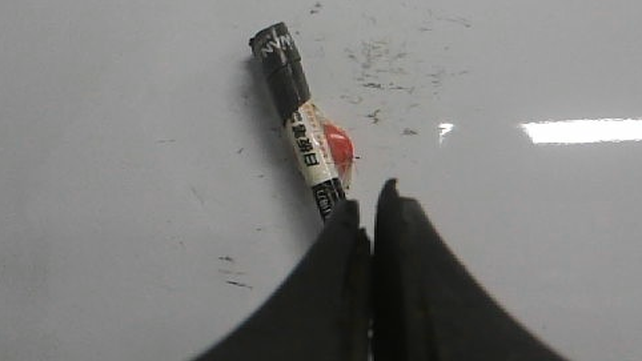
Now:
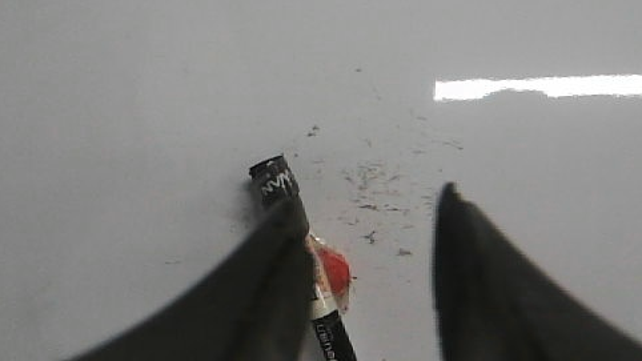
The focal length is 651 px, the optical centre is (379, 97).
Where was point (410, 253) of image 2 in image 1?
[416, 133]
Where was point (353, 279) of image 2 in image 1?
[356, 158]
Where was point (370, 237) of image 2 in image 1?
[374, 116]
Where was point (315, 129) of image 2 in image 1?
[317, 7]
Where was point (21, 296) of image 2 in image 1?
[9, 174]
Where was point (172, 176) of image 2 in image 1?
[170, 52]
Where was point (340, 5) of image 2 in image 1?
out of view
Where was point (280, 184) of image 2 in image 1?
[280, 46]
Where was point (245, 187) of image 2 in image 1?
[246, 64]
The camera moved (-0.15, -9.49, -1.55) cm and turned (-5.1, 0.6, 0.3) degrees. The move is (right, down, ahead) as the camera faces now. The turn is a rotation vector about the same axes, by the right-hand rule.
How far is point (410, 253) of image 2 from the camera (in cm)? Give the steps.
Match in image 1: (416, 133)
Lens distortion: small
With the camera's turn undone = (416, 133) rotated by (5.1, -0.6, -0.3) degrees = (409, 75)
Disparity in y = 75 − 253 = -178 px
Pixels from centre = 75 − 97 = -22 px
Depth = (focal length × move down − pixels from centre × move ahead) ÷ disparity = (651 × (-9.49) − (-22) × (-1.55)) ÷ (-178) = (-6177.99 − 34.1) ÷ (-178) = -6212.09 ÷ (-178) = 34.9 cm
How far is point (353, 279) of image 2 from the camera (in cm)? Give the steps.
Match in image 1: (356, 158)
Lens distortion: small
With the camera's turn undone = (356, 158) rotated by (5.1, -0.6, -0.3) degrees = (349, 100)
Disparity in y = 100 − 279 = -179 px
Pixels from centre = 100 − 97 = 3 px
Depth = (focal length × move down − pixels from centre × move ahead) ÷ disparity = (651 × (-9.49) − 3 × (-1.55)) ÷ (-179) = (-6177.99 − (-4.65)) ÷ (-179) = -6173.34 ÷ (-179) = 34.5 cm
